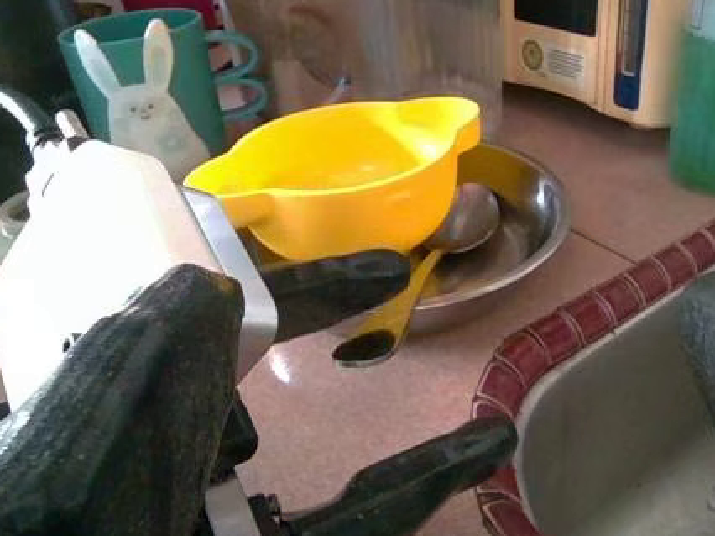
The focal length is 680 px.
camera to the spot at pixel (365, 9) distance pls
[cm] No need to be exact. 37 centimetres
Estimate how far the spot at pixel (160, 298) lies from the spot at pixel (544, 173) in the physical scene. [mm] 262 millimetres
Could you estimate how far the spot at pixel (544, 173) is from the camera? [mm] 314 millimetres
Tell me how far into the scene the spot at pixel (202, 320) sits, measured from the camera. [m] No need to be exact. 0.09 metres
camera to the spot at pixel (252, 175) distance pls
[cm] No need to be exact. 31 centimetres
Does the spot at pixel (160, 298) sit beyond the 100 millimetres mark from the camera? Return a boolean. False
